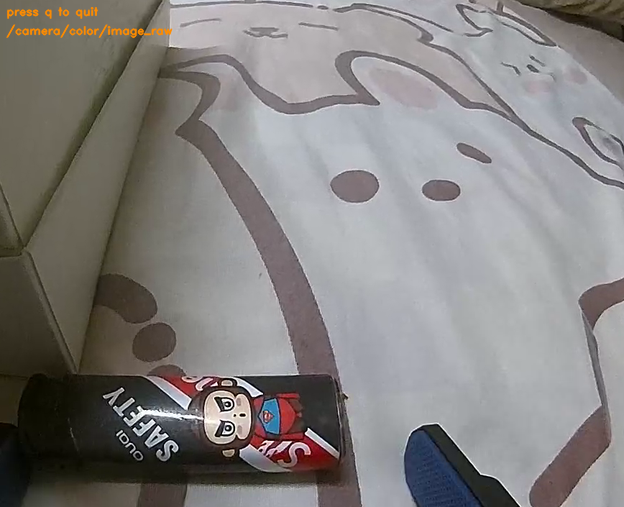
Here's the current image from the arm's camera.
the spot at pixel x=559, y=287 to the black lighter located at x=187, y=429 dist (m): 0.147
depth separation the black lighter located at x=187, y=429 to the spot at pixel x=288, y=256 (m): 0.055
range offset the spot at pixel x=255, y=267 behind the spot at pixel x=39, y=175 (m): 0.060
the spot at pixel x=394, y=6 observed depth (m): 0.455
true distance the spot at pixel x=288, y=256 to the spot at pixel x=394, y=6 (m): 0.437
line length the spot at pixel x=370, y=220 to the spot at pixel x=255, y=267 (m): 0.050
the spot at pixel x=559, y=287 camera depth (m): 0.158
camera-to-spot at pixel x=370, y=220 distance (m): 0.166
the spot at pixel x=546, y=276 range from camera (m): 0.161
